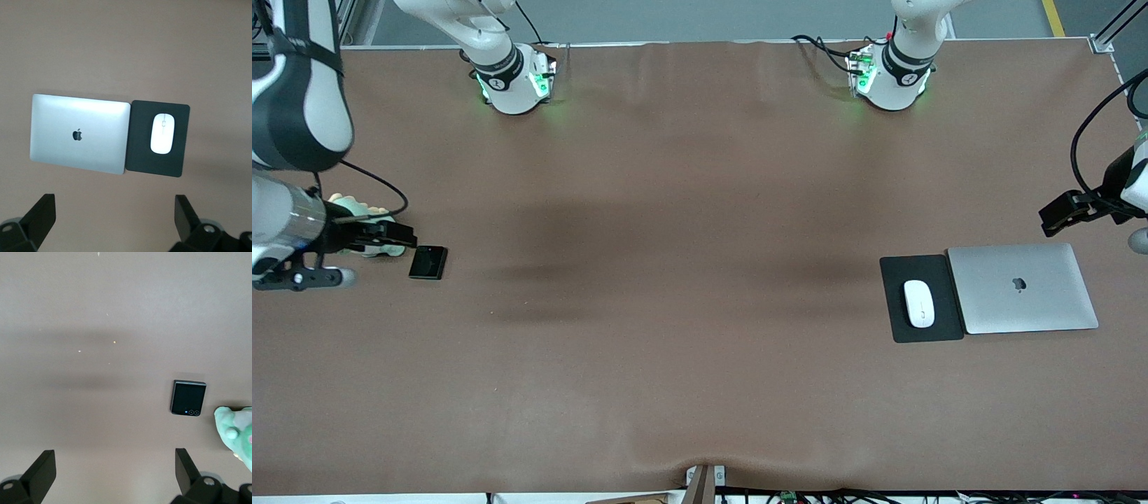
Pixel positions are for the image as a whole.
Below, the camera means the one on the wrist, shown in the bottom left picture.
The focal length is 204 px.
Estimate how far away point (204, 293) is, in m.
0.415
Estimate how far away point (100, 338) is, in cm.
44.9
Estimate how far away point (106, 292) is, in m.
0.421
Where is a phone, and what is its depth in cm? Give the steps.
Position in the image: (188, 398)
Edge pixels: (171, 395), (203, 400)
Span in pixels = sqrt((203 - 171)**2 + (400 - 395)**2) = 32 px
Real span ~ 7.5 cm
Depth = focal length * real span / span in pixels = 204 * 7.5 / 32 = 47.8 cm
